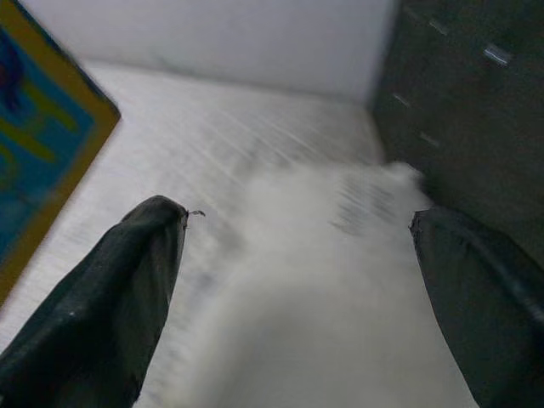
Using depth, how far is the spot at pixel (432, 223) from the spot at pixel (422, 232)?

8 mm.

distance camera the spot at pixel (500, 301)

66 mm.

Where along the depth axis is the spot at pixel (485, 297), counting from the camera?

70 mm.

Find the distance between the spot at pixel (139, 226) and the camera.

75 mm.

